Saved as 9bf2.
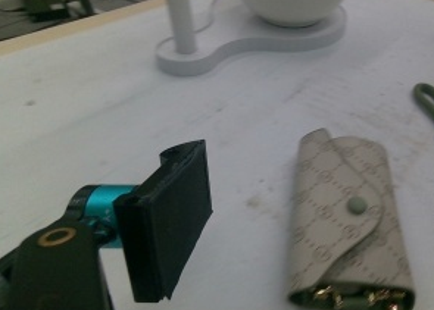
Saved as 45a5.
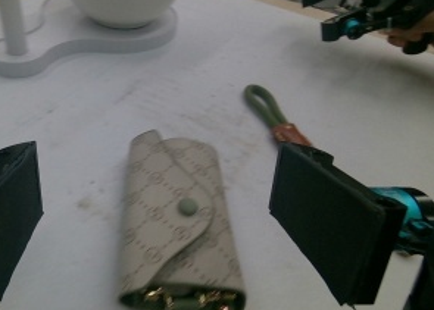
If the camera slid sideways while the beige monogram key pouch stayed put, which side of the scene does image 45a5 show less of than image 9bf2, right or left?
Left.
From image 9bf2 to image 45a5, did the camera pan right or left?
Right.
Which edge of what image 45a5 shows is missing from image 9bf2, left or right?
Right.
